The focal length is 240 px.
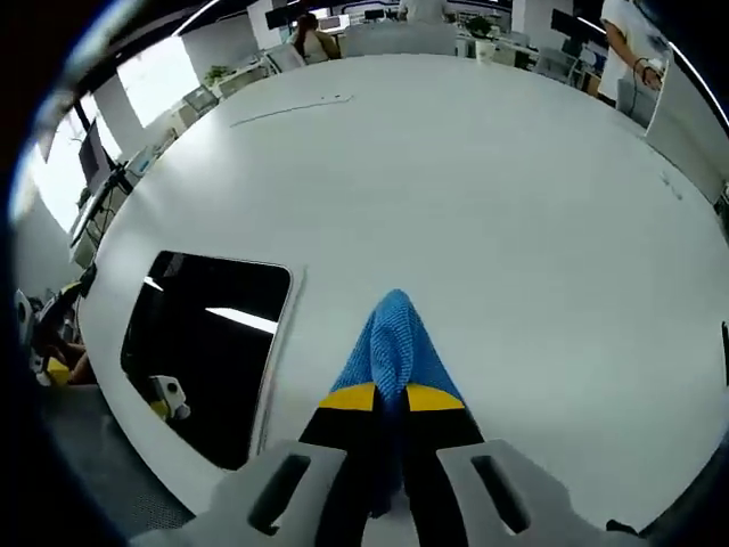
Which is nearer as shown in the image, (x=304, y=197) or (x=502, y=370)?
(x=502, y=370)

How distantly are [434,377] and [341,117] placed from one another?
344mm

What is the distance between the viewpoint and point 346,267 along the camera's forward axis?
6.27 inches

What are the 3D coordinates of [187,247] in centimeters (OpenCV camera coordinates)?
(-20.7, -3.3, 19.7)

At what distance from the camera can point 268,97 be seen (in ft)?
1.515

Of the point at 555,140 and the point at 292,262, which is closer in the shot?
the point at 292,262

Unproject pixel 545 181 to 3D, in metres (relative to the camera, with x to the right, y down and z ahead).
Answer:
(0.169, -0.098, 0.185)

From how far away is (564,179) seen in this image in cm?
18.7

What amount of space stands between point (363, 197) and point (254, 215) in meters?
0.106

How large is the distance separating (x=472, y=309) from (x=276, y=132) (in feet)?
1.198

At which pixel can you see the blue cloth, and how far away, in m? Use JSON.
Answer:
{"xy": [393, 342], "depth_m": 0.103}

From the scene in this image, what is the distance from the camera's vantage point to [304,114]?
32.0 centimetres

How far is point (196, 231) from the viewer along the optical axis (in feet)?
0.680

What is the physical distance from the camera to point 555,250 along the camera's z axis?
0.485 feet

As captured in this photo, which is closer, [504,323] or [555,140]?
[504,323]

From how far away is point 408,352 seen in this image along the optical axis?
0.333 feet

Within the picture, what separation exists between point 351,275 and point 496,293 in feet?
0.309

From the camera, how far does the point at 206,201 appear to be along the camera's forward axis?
235 millimetres

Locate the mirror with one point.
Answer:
(205, 342)
